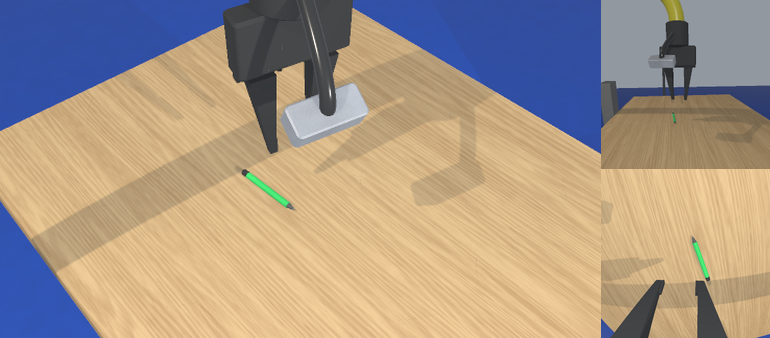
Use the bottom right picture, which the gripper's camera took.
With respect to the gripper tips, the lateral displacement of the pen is 2.5 cm to the right.
